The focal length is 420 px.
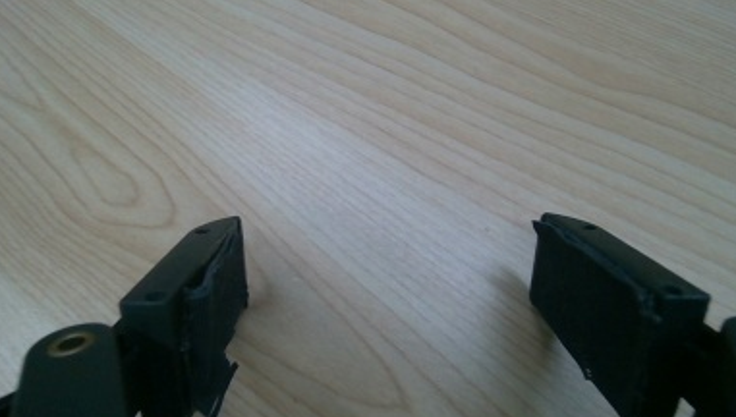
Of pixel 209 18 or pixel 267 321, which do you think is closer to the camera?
pixel 267 321

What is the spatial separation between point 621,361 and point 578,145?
0.272 feet

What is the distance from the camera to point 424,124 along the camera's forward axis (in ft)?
0.439

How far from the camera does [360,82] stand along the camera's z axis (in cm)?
14.3

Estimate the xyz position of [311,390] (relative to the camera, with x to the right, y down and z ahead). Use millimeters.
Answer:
(-13, 41, 93)

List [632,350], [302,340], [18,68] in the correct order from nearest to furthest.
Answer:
[632,350] → [302,340] → [18,68]

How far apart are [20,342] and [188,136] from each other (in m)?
0.069

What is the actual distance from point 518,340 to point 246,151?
9.2 cm

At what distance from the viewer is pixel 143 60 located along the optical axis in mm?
145

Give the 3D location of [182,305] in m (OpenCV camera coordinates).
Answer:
(-0.028, 0.015, 0.062)

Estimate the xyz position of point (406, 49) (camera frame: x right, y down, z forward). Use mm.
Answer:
(14, -57, 152)

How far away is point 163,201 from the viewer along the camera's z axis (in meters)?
0.117

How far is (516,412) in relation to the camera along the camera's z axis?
0.093 meters

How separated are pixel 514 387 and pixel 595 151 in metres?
0.077

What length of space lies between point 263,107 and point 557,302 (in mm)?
103

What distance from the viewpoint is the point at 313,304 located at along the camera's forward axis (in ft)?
0.340

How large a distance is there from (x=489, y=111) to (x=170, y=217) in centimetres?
10.2

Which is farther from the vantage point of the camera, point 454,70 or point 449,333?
point 454,70

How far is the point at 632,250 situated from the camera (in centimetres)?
7.2

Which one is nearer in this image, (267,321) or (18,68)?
(267,321)

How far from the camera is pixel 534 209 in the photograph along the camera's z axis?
0.119 metres

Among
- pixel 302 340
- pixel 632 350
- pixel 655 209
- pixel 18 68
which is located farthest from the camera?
pixel 18 68

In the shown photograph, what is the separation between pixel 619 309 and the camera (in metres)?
0.065
